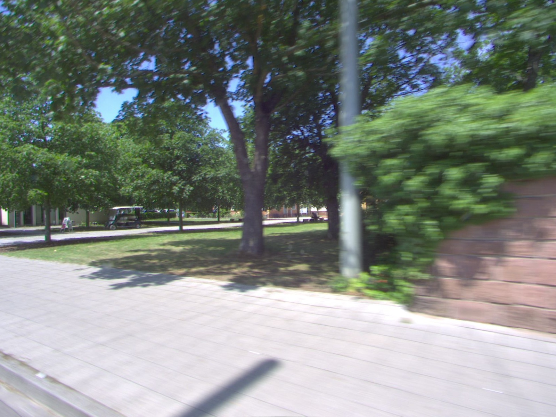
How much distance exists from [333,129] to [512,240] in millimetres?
2281

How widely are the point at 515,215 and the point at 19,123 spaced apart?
17478 millimetres

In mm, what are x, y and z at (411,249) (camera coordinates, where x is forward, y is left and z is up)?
(4046, -1589, -471)

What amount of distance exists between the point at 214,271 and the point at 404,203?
15.1 ft

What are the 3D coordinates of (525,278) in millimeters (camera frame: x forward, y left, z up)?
(3463, -2529, -689)

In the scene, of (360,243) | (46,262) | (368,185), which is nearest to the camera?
(368,185)

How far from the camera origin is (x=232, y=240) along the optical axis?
14.9 meters

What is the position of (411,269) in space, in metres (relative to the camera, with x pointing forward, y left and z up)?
(4.07, -1.60, -0.70)

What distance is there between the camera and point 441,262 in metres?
3.91

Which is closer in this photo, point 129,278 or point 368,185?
point 368,185

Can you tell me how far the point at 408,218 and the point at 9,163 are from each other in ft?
52.4

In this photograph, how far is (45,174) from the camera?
15.3 m

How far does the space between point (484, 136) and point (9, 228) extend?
35.9 meters

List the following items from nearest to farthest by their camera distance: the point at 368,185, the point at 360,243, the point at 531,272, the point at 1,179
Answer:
the point at 531,272, the point at 368,185, the point at 360,243, the point at 1,179

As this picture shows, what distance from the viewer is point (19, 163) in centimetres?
1483

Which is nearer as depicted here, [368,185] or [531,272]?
[531,272]

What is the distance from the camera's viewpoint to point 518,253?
3509 millimetres

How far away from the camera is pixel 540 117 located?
3.22m

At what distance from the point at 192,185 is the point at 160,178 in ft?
7.24

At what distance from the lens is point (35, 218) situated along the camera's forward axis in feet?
108

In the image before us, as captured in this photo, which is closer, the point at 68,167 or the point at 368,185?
the point at 368,185

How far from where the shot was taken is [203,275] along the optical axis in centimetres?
704

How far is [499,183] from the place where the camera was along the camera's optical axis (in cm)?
335
